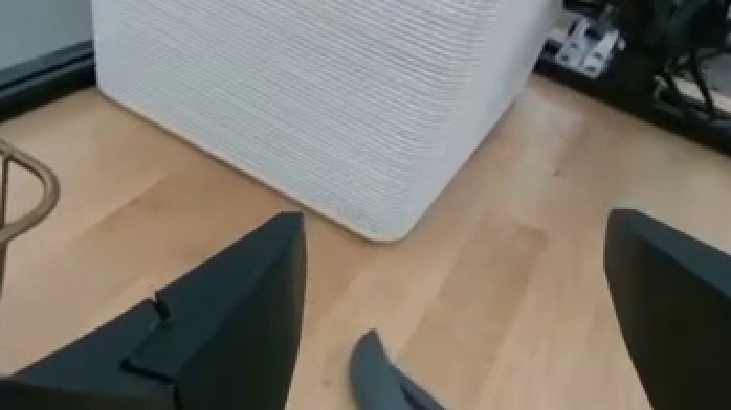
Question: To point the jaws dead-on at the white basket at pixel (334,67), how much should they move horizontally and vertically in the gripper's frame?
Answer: Left: 4.2 cm / down: 5.2 cm.

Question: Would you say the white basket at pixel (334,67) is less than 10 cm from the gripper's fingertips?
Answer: No.

